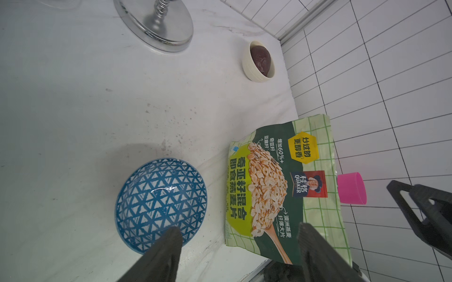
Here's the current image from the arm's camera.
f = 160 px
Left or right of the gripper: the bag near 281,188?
Right
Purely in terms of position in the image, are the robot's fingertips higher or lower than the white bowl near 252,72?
Lower
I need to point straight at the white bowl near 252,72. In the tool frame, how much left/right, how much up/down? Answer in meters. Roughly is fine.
Right 0.05 m; up 0.05 m
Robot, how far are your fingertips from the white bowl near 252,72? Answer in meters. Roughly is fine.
0.42 m
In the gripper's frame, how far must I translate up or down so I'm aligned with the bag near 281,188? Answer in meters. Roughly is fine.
Down 0.09 m
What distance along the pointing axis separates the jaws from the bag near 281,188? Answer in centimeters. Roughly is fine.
13 cm
